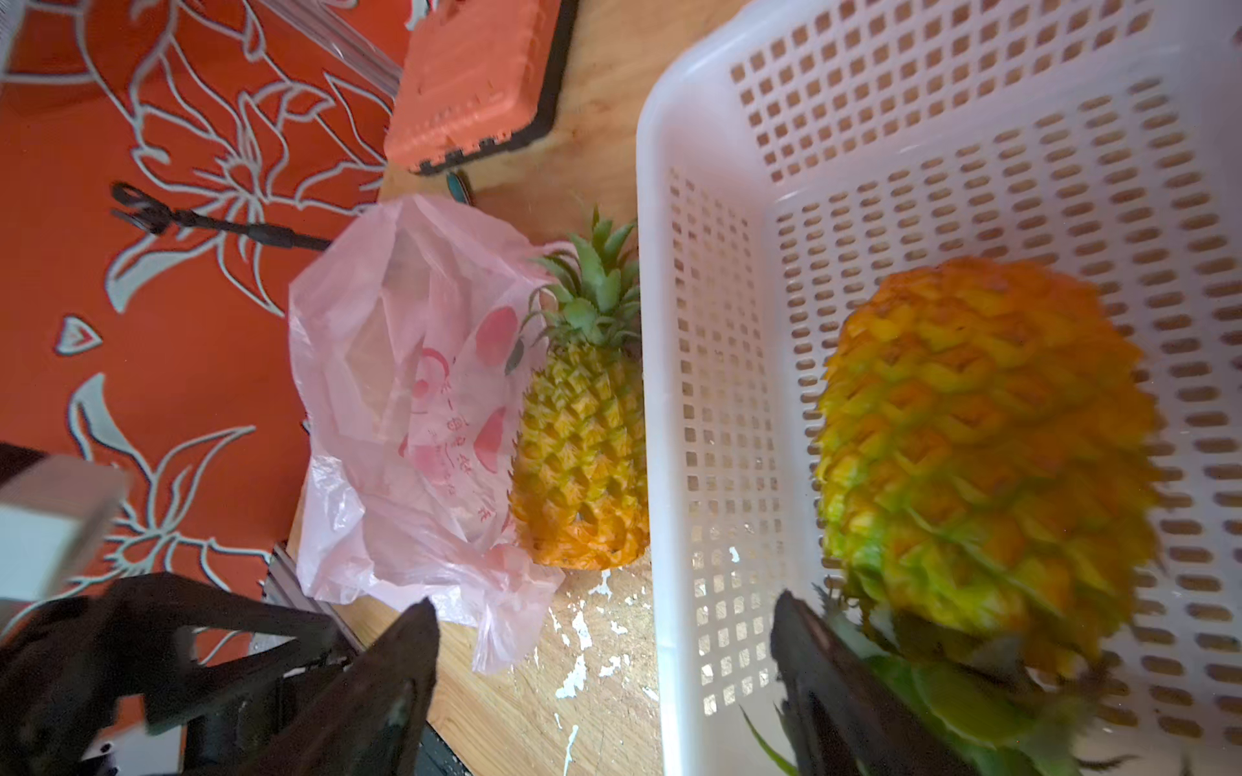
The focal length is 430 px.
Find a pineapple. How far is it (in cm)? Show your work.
Pixel: (579, 462)
Endpoints: (569, 252), (581, 569)
Size in pixels = sqrt((581 - 569)^2 + (569 - 252)^2) = 317 px
Physical size: about 19.0 cm
Distance from the camera = focal length * physical size / size in pixels = 430 * 19.0 / 317 = 25.8 cm
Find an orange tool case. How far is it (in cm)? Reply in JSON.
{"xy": [489, 50], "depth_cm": 46.2}
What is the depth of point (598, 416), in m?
0.255
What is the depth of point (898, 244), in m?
0.249
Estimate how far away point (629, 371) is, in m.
0.274
